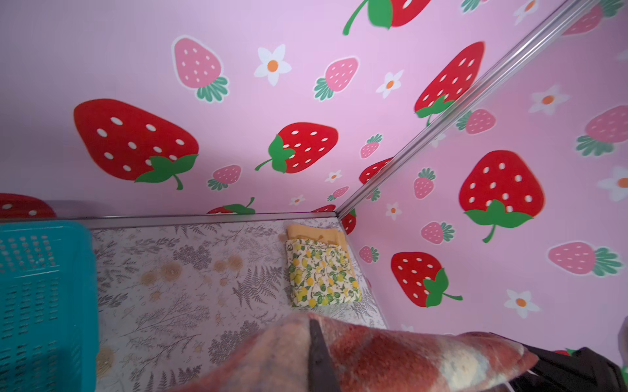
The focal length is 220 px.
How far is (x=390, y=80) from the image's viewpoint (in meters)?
0.479

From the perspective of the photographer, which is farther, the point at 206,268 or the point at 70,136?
the point at 206,268

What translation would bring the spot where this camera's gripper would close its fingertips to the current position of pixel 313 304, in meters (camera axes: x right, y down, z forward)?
(0.023, 0.203, 0.508)

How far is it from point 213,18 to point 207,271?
1.533 ft

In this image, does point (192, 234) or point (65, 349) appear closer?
point (65, 349)

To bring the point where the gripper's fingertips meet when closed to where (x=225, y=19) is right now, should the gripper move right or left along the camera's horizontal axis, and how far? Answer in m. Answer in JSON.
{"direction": "left", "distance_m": 0.104}

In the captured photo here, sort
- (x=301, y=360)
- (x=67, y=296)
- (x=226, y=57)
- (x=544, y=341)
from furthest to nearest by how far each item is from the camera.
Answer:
(x=544, y=341) → (x=67, y=296) → (x=226, y=57) → (x=301, y=360)

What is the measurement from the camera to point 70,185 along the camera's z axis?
1.313 ft

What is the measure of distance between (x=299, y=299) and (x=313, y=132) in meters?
0.406

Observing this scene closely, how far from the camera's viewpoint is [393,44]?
0.411 meters

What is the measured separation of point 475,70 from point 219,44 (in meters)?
0.607

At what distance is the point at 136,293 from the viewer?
0.439 metres

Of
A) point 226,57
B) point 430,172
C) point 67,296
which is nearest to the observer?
point 226,57

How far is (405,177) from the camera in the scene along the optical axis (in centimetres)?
76.1

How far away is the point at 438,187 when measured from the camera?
2.241 ft

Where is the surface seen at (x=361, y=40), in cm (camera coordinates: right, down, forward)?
(9.9, -27.0, 38.2)

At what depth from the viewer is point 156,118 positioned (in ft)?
1.192

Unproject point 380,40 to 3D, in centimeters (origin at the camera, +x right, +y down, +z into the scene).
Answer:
(13.7, -27.9, 39.6)

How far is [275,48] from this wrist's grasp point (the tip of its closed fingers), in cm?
37.8

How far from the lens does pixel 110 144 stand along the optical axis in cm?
36.9

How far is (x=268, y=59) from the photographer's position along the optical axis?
1.157 feet

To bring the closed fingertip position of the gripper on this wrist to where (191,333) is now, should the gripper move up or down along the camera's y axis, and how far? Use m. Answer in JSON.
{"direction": "down", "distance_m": 0.197}

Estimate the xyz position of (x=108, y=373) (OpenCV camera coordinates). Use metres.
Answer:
(-0.328, 0.262, 0.364)

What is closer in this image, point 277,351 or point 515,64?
point 277,351

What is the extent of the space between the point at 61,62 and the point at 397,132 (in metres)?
0.687

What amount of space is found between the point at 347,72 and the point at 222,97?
0.239m

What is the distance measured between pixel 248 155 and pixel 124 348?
16.22 inches
